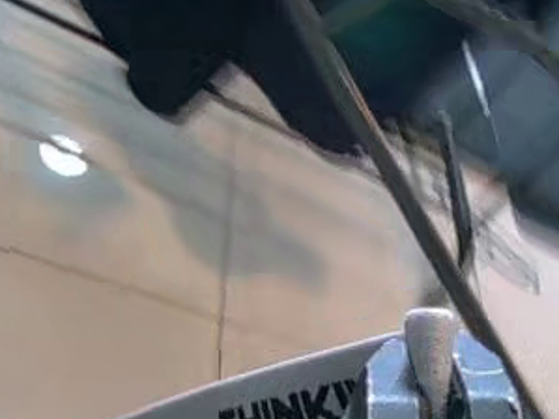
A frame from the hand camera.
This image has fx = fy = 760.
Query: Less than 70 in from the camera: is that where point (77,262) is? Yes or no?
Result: yes
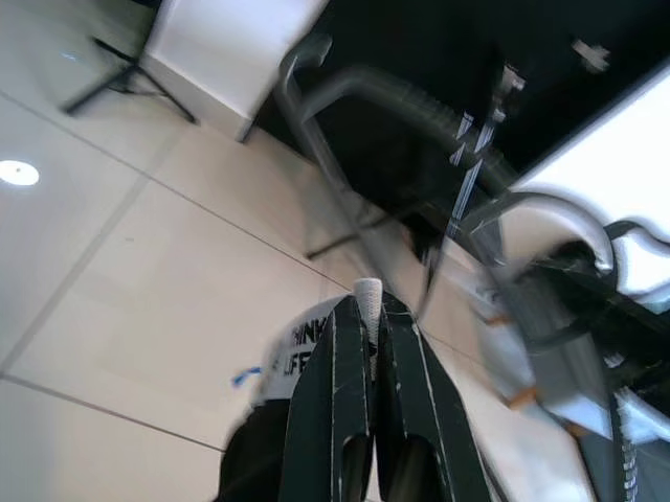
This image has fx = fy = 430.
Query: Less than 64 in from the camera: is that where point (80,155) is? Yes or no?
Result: yes
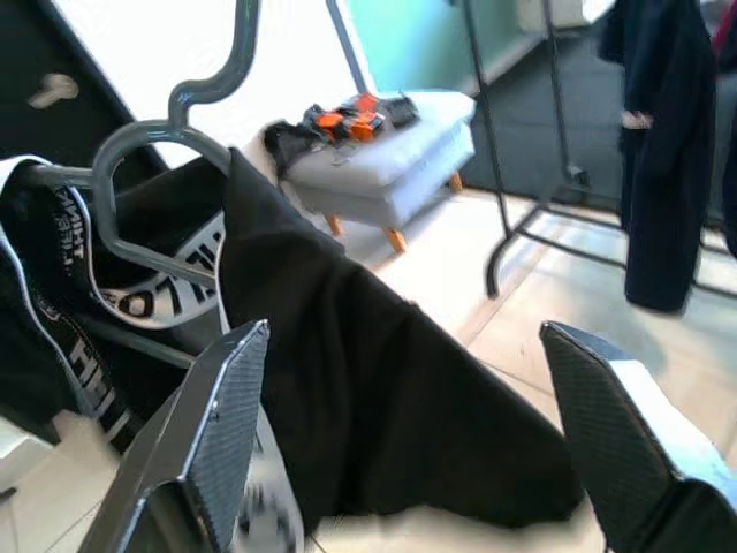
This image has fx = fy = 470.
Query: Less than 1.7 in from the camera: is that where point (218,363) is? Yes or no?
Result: no
